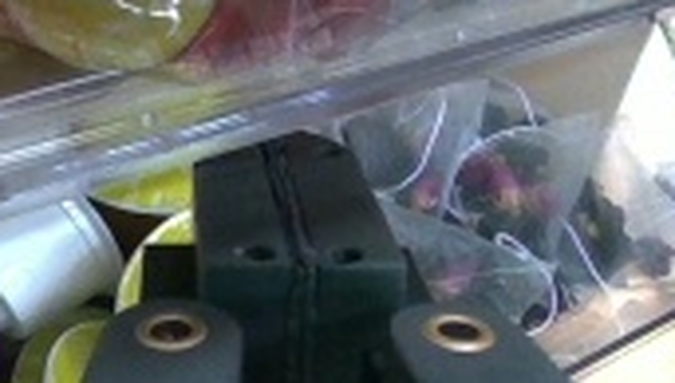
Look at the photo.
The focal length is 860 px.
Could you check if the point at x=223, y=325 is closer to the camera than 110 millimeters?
Yep.

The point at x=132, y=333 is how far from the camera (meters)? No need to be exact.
Depth: 0.08 meters.

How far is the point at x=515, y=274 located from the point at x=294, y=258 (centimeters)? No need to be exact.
Somewhere around 17 centimeters.

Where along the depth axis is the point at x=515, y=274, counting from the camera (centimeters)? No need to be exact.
The camera is 26 centimeters from the point at x=515, y=274.

